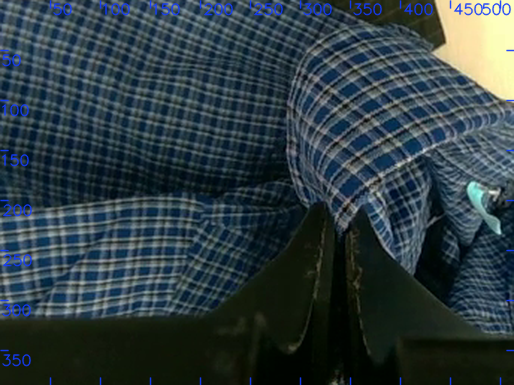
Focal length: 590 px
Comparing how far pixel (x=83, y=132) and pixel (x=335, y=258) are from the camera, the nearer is pixel (x=335, y=258).
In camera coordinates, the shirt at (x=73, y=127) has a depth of 25.8 cm.
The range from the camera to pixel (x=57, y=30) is 25.0 cm.
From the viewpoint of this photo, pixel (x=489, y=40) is 34.4 cm away.
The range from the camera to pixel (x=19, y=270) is 23.7 cm.
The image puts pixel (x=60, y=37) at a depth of 25.0 cm.
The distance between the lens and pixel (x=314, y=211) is 13.6 cm.
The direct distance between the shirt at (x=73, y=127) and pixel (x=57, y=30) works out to 4.1 cm.
